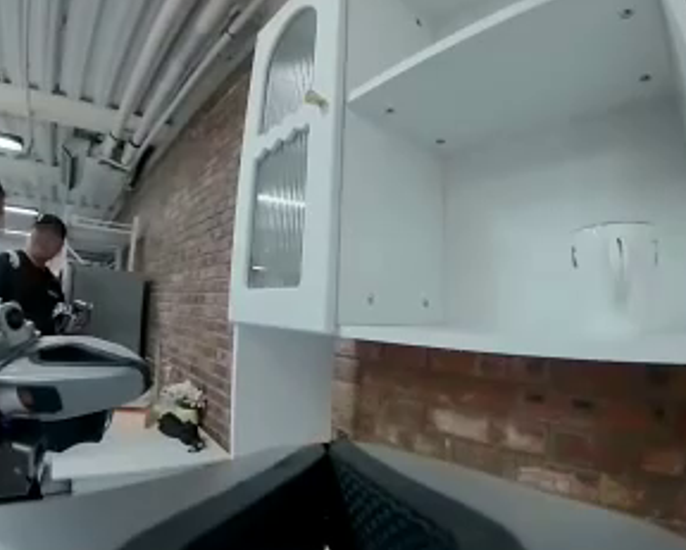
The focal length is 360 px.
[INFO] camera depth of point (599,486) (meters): 0.46
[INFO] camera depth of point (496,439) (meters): 0.60
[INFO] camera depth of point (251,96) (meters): 0.72
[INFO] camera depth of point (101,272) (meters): 2.29
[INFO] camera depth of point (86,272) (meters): 2.20
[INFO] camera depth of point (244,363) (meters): 0.69
